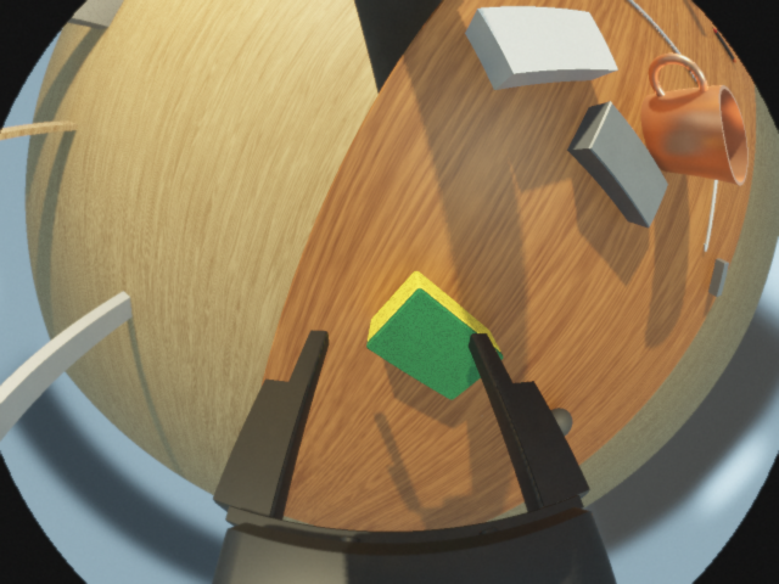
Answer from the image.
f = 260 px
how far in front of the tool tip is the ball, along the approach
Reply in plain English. Ignoring sideways offset, the ball is ahead of the fingertips along the tool axis by 2 cm.
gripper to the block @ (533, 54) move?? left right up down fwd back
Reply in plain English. Using the gripper's own axes, the move from the fingertips to the block @ (533, 54) is 8 cm to the right, 18 cm up and 2 cm forward.
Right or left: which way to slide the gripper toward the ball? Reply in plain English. Compared with the jaws, the ball is off to the right.
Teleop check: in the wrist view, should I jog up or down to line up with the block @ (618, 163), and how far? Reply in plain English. Relative to where the jaws point in the wrist view, the block @ (618, 163) is 12 cm up.
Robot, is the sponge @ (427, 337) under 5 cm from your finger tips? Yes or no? Yes.
